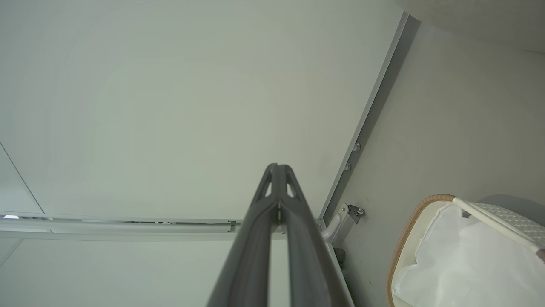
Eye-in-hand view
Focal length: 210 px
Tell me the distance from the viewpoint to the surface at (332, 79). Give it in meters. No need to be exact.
about 0.63 m

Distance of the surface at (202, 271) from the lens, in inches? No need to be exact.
about 27 in

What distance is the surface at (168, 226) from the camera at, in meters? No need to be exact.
about 0.84 m

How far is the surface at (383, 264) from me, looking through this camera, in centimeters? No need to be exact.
about 66 cm

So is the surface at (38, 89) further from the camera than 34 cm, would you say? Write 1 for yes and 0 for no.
1

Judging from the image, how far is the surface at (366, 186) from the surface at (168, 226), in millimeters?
about 794 mm

